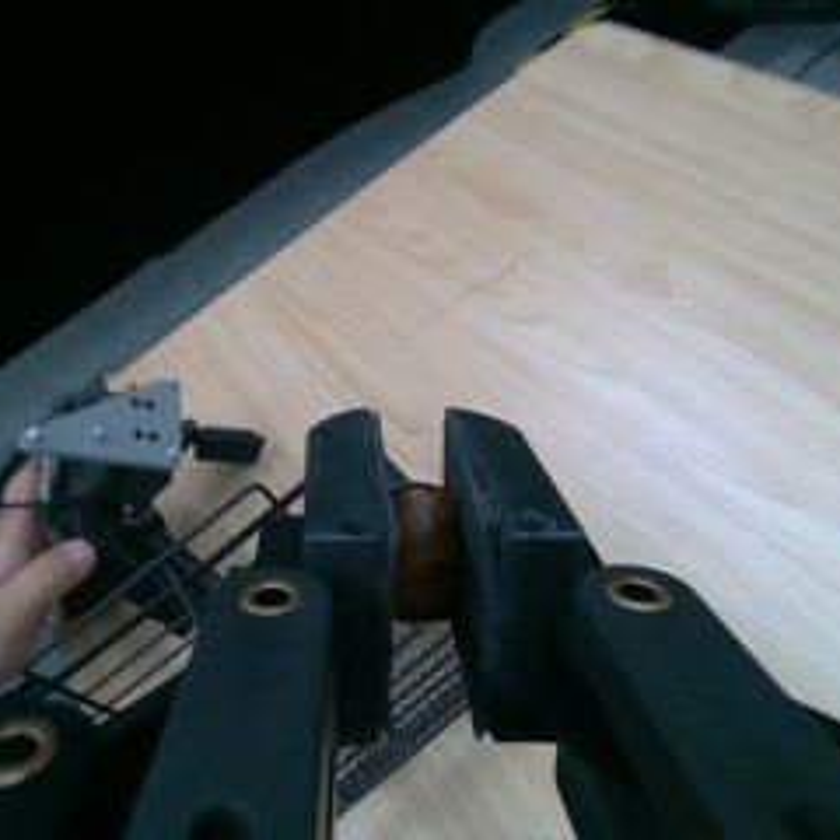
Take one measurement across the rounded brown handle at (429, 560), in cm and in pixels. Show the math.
Real size ≈ 1.7 cm
Endpoints: (427, 484), (431, 620)
Size in the image = sqrt((431 - 427)^2 + (620 - 484)^2) = 136 px
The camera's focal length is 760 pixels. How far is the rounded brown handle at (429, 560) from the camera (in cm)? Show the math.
Depth = focal length * real size / size in the image = 760 * 1.7 / 136 = 9.5 cm
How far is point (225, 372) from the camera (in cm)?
53.5
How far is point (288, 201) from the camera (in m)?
1.568
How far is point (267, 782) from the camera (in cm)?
5.0
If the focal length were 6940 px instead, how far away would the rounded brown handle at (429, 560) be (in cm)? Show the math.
Depth = focal length * real size / size in the image = 6940 * 1.7 / 136 = 86.8 cm
